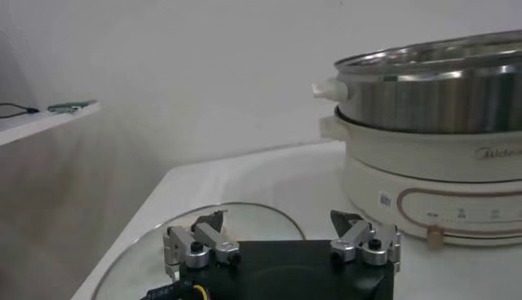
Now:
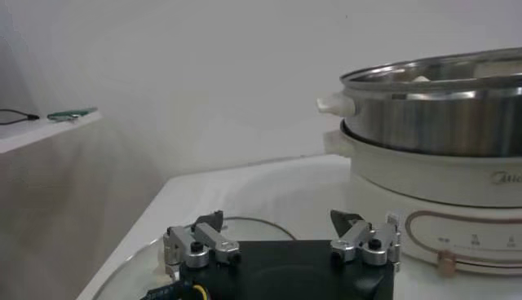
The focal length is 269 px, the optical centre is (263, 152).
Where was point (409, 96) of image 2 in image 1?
[400, 78]
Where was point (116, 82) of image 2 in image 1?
[114, 74]
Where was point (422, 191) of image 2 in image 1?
[413, 169]
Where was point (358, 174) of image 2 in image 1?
[353, 156]
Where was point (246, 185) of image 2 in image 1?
[245, 172]
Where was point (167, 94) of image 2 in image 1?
[165, 84]
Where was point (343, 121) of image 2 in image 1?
[337, 107]
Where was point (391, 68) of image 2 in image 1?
[384, 55]
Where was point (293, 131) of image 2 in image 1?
[290, 119]
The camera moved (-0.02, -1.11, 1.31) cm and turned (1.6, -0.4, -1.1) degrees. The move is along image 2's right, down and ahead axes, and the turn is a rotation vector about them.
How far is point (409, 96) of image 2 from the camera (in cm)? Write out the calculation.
Same point in image 1: (400, 78)
Lens distortion: small
Corrected for the turn = (400, 78) rotated by (-1.6, 0.4, 1.1) degrees = (403, 88)
Shift in y = 88 - 96 = -8 px, too small to triangulate
Depth by eye ≈ 26.1 cm
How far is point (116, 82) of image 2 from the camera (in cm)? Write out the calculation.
Same point in image 1: (114, 74)
Lens distortion: small
Corrected for the turn = (114, 74) rotated by (-1.6, 0.4, 1.1) degrees = (119, 80)
Shift in x = 119 - 116 = 3 px, too small to triangulate
Depth by eye ≈ 65.5 cm
